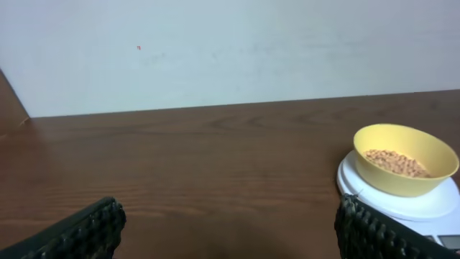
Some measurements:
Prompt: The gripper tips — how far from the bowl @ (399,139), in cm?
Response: Approximately 36.7 cm

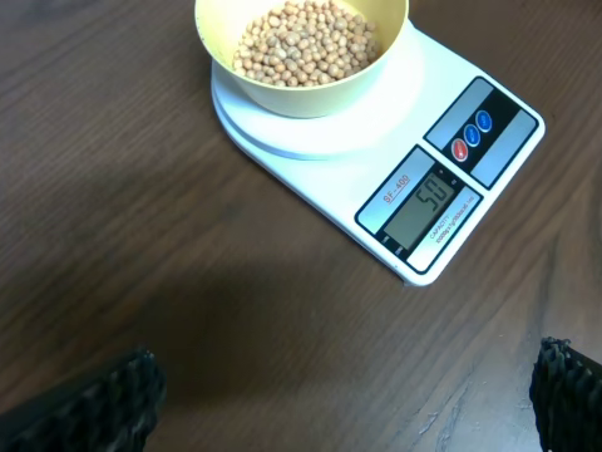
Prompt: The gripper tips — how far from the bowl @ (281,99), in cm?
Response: Approximately 16.7 cm

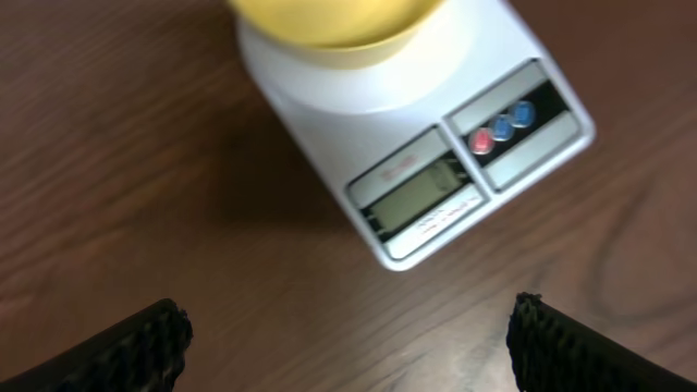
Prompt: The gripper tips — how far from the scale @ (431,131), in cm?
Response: Approximately 14.2 cm

